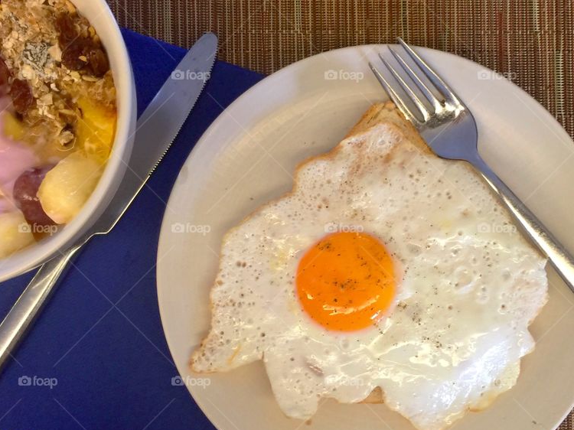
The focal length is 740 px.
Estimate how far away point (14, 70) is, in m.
0.264
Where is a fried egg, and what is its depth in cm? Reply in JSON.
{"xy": [378, 285], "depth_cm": 32.5}
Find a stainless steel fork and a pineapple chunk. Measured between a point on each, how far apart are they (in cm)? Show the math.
Stainless steel fork: at (461, 144), depth ≈ 32.7 cm
Pineapple chunk: at (68, 187), depth ≈ 25.6 cm
Difference across the image ≈ 15.1 cm
Depth difference = 32.7 − 25.6 = 7.1 cm
Total distance = √(difference across the image² + depth difference²) = √(15.1² + 7.1²) = 16.7 cm
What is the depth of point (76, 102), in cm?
26.6
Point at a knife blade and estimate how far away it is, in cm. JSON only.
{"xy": [161, 127], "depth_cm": 32.5}
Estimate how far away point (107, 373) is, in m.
0.349
